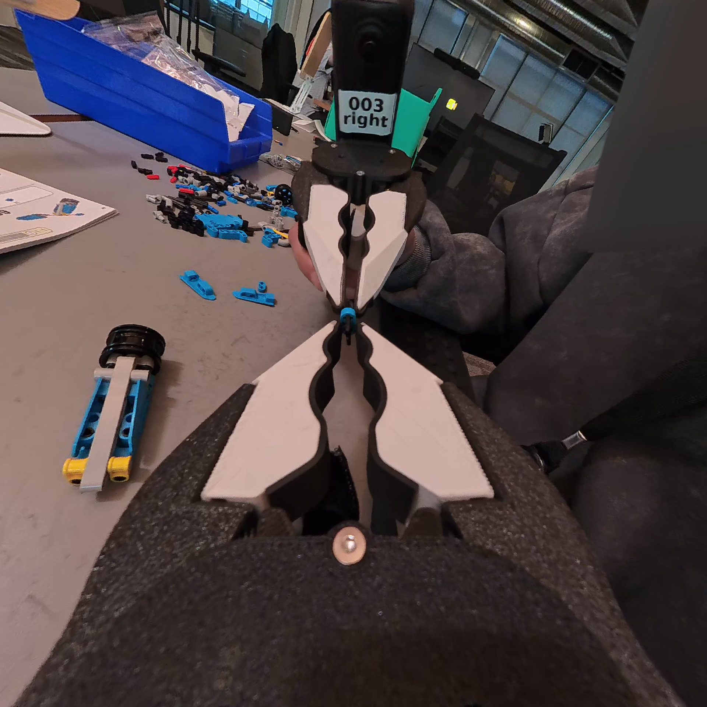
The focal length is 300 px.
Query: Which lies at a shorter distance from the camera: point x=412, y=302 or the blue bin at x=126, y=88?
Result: point x=412, y=302
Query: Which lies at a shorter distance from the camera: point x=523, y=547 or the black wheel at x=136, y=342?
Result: point x=523, y=547
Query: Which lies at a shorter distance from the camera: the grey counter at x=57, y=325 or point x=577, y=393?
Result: grey counter at x=57, y=325
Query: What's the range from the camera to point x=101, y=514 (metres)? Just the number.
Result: 0.138
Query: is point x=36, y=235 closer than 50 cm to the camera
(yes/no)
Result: Yes
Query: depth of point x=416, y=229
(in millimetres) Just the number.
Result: 319
